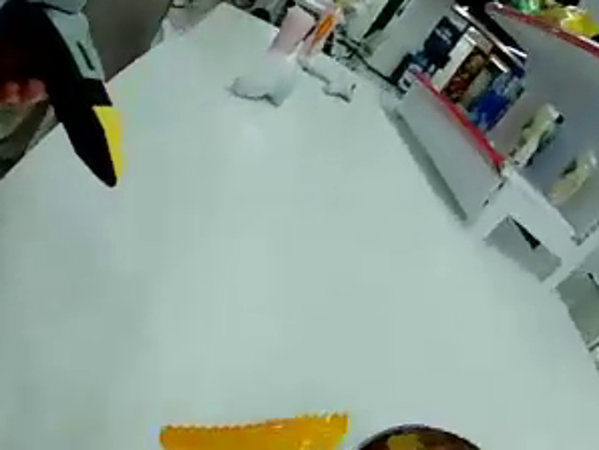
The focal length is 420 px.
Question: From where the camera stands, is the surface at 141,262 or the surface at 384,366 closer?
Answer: the surface at 141,262

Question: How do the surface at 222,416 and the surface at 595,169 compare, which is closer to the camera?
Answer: the surface at 222,416

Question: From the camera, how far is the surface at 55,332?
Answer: about 0.229 m

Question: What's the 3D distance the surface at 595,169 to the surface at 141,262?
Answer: about 1.113 m

